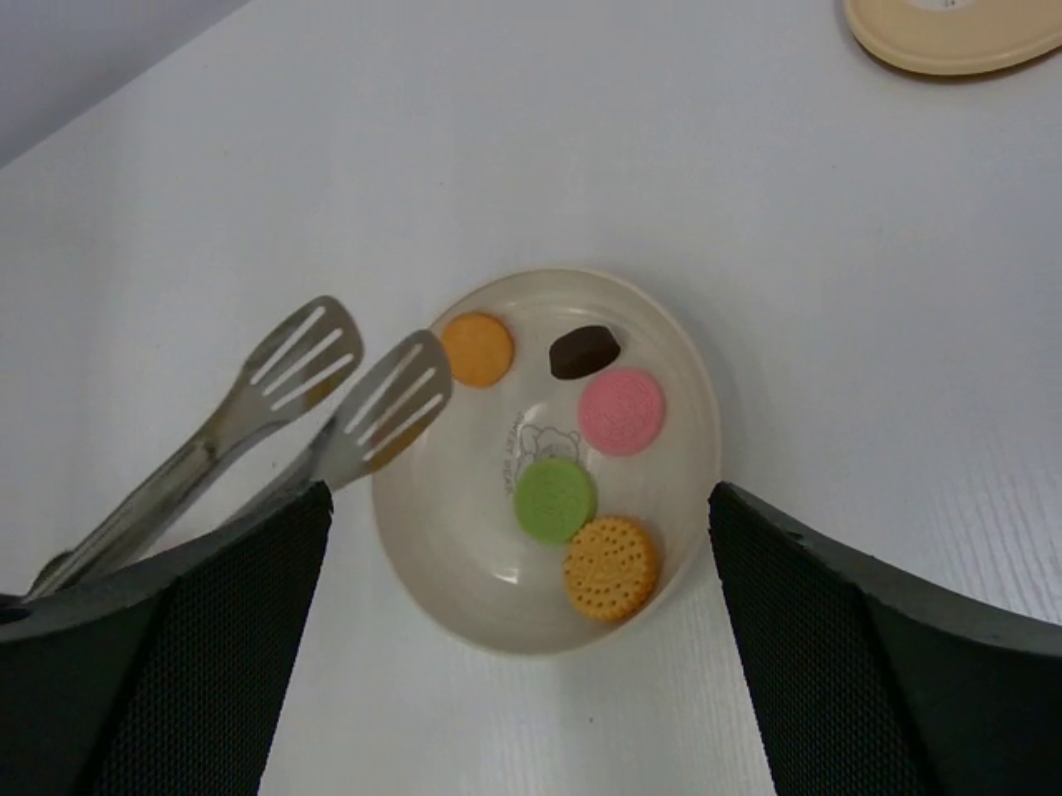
The plate at (x=691, y=483) is how far from the lid at (x=953, y=32) in centimeters?
23.5
the food how wide
Give it in centimeters.
4.5
Which of these two is further from the camera: the food, the white table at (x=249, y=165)?
white table
Looking at this photo, what's the depth of the golden-orange biscuit in centimeters?
29.9
Please estimate how far the golden-orange biscuit at (x=608, y=569) lies from the food at (x=623, y=412). Give it in centimeters.
7.7
Please report the distance between the lens and the lid. Give it in centimeters.
28.8
The plate — depth in centimeters?
30.4
